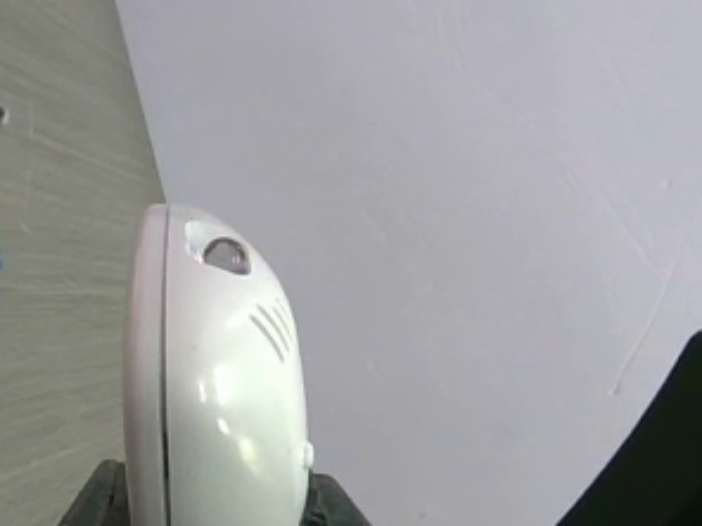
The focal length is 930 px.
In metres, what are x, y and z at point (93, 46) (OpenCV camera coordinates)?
(-0.186, -0.156, 0.678)

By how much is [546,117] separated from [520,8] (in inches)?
3.46

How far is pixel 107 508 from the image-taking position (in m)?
0.120

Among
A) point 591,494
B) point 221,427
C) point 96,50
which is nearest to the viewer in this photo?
point 221,427

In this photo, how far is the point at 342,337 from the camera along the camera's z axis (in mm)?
763

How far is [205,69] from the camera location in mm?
791

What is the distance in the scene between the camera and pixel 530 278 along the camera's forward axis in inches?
29.67

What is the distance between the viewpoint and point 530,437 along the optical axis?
0.744 meters

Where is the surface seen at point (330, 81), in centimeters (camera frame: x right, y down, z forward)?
(-1.8, -14.5, 78.1)

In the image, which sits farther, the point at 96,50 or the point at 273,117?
the point at 273,117

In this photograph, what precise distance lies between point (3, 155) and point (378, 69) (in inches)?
14.98

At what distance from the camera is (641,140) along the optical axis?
0.755 meters

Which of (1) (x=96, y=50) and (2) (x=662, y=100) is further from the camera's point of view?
(2) (x=662, y=100)

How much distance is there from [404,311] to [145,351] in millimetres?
668

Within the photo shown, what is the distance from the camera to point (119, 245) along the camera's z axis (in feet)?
1.991

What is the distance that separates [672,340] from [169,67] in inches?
18.06

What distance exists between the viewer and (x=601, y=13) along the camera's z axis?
2.513 feet

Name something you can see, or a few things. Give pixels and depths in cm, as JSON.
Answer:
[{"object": "white remote control", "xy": [214, 375], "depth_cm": 9.5}]
